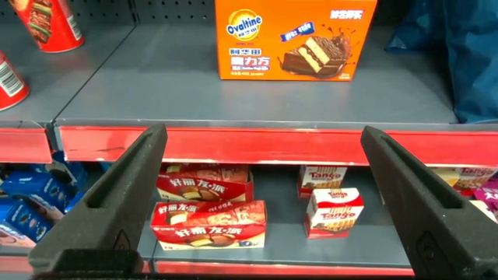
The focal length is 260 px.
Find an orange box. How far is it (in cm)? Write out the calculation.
Position in the image: (289, 40)
Edge pixels: (217, 40), (364, 40)
Apparent size = 364 − 217 = 147 px
Actual size ≈ 17.5 cm
Distance from the camera = focal length × actual size ÷ apparent size = 260 × 17.5 ÷ 147 = 31.0 cm
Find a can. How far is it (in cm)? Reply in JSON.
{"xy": [45, 15], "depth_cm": 38.9}
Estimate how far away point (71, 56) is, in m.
0.41
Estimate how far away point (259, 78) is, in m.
0.34
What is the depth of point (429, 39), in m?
0.37
